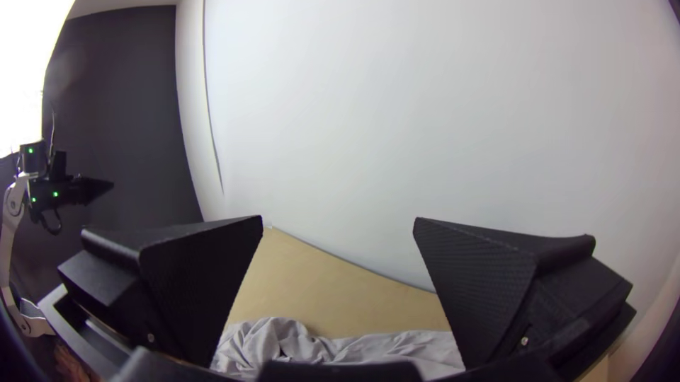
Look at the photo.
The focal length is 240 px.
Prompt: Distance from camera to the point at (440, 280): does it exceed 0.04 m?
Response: Yes.

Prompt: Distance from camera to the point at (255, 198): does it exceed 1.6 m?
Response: No.

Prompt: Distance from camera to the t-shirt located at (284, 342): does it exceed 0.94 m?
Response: No.

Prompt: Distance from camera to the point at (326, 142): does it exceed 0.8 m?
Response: No.

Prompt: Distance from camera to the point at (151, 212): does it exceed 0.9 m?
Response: Yes.

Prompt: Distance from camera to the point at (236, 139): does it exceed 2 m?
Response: No.

